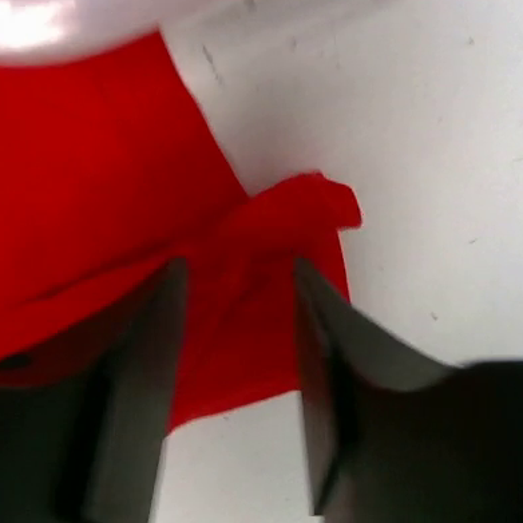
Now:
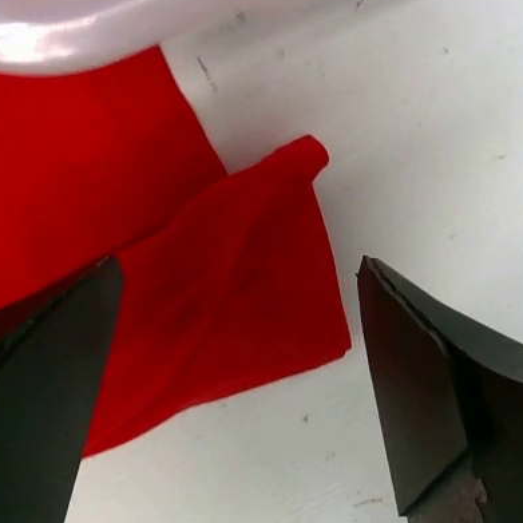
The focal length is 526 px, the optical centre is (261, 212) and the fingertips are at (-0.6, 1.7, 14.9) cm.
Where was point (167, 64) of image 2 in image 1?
[169, 52]
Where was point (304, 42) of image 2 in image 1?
[318, 29]
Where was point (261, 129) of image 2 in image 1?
[271, 127]
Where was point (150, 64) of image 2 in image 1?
[150, 52]
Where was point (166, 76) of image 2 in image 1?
[168, 66]
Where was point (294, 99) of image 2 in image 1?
[307, 94]
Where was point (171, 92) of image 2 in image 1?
[174, 84]
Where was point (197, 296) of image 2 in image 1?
[201, 306]
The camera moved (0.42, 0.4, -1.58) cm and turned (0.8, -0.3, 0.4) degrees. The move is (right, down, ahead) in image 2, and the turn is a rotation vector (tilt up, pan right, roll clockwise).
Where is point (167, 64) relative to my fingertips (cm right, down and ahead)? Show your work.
Match in image 1: (169, 52)
Lens distortion: small
Without the rotation = (169, 52) rotated by (-0.8, 0.3, -0.4) degrees = (171, 61)
Disparity in x = 171 - 167 = 4 px, too small to triangulate
Estimated depth ≈ 19.3 cm
Right of the camera = (x - centre x) * depth / focal length = (167 - 261) * 19.3 / 526 = -3.4 cm
Down from the camera = (y - centre y) * depth / focal length = (64 - 212) * 19.3 / 526 = -5.4 cm
Offset = (right, down, depth) - fingertips = (-3.4, -5.4, 19.3) - (-0.6, 1.7, 14.9) = (-2.8, -7.1, 4.4) cm
Between the fingers? no
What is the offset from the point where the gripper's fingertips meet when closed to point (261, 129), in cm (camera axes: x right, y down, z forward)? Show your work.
Match in image 1: (271, 127)
Lens distortion: small
Without the rotation = (271, 127) rotated by (-0.8, 0.3, -0.4) degrees = (273, 134)
Disparity in x = 273 - 261 = 12 px
Pixels from centre = 273 - 261 = 12 px
Depth = (focal length * move right - pixels from centre * move ahead) / disparity = (526 * 0.42 - 12 * (-1.58)) / 12 = (220.92 - (-18.96)) / 12 = 239.88 / 12 = 20.0 cm
Right of the camera = (x - centre x) * depth / focal length = (261 - 261) * 20.0 / 526 = 0.0 cm
Down from the camera = (y - centre y) * depth / focal length = (129 - 212) * 20.0 / 526 = -3.2 cm
Offset = (right, down, depth) - fingertips = (0.0, -3.2, 20.0) - (-0.6, 1.7, 14.9) = (0.6, -4.9, 5.1) cm
Between the fingers? no
